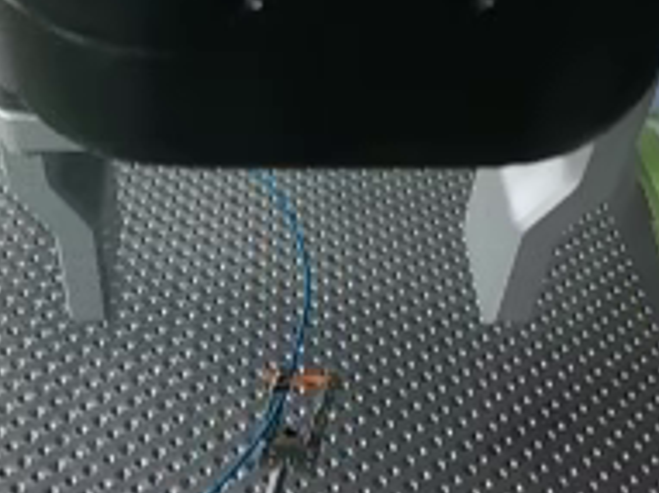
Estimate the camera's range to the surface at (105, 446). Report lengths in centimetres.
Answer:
Roughly 64.0 centimetres from the viewpoint.
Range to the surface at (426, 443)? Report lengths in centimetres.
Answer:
Close to 70.1 centimetres.
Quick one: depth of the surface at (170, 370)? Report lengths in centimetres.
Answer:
It's about 70.3 centimetres away.
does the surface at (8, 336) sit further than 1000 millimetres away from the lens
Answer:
no
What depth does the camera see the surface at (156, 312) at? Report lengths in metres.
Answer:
Maybe 0.745 metres.
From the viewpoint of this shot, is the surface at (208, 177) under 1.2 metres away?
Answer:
yes
